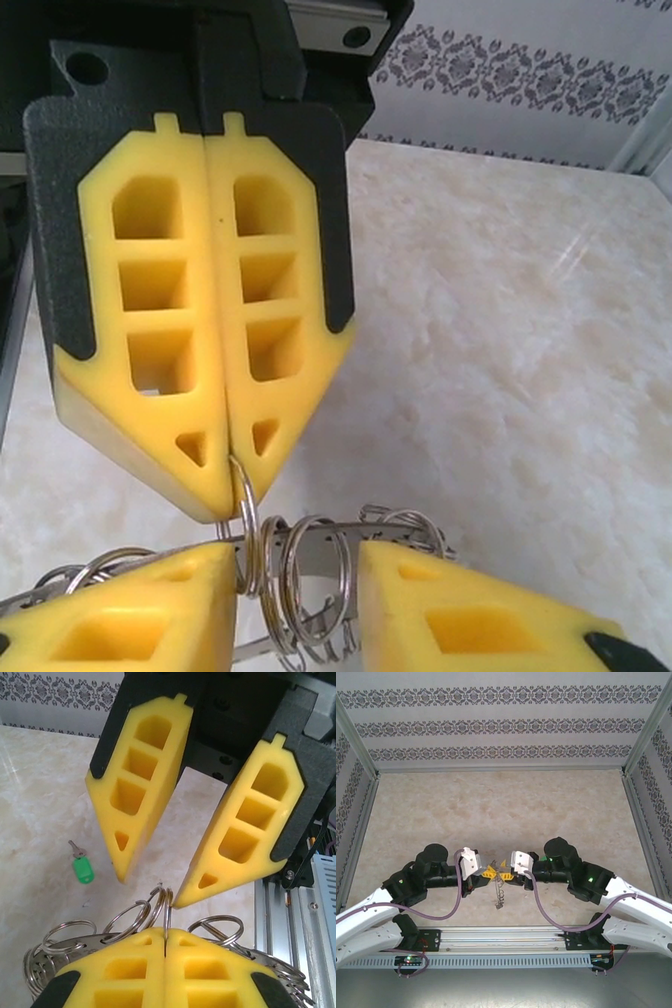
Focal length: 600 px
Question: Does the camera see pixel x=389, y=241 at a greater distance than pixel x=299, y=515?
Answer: Yes

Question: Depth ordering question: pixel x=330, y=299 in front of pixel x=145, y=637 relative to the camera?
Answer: No

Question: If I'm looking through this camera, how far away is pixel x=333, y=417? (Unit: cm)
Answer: It's roughly 40.3 centimeters from the lens.

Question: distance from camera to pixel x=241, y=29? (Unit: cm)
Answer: Its depth is about 10.1 centimeters.

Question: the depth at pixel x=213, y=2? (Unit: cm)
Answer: The camera is 10.0 centimeters from pixel x=213, y=2.

